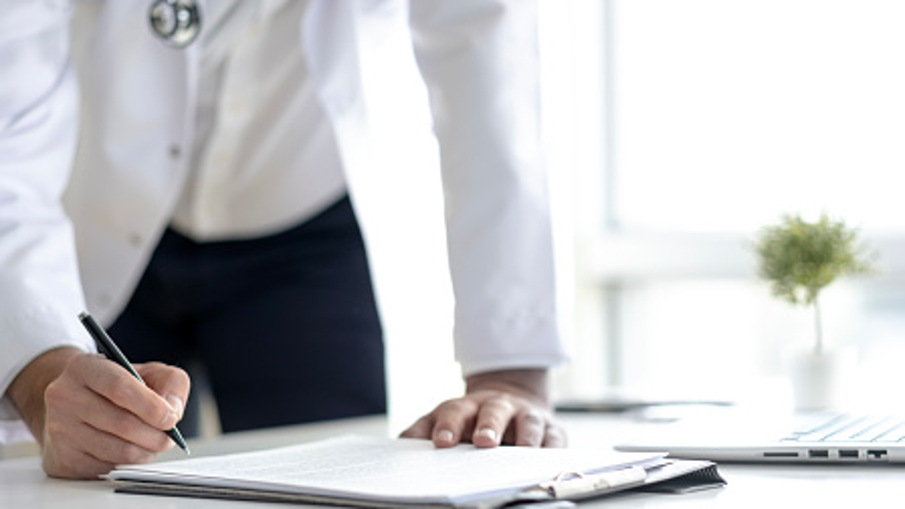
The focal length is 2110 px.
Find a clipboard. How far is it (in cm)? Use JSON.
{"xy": [421, 479], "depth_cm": 116.9}
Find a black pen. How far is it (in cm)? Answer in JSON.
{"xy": [124, 364], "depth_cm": 125.9}
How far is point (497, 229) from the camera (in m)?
1.531
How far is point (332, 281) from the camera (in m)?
1.748
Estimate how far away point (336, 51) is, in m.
1.690
